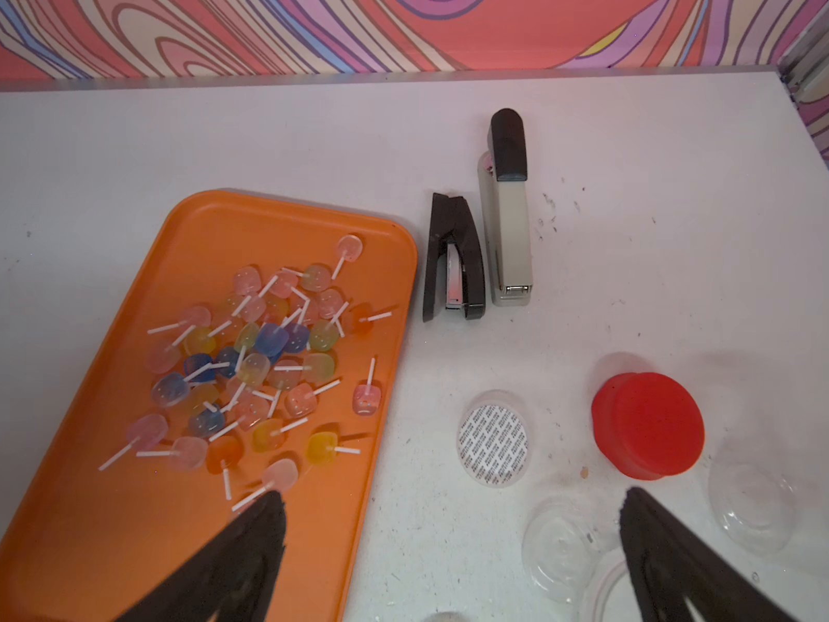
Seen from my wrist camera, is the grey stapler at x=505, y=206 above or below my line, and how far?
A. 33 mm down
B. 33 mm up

B.

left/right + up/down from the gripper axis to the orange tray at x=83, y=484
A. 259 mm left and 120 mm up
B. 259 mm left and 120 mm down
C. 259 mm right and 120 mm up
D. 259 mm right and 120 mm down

B.

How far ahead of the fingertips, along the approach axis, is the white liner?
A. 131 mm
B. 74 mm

A.

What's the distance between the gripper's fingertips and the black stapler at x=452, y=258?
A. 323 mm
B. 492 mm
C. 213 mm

C.

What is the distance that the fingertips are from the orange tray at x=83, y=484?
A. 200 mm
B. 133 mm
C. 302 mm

C.

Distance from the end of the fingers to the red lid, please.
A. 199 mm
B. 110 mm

A.

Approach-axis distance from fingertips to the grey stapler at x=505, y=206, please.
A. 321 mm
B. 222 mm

B.

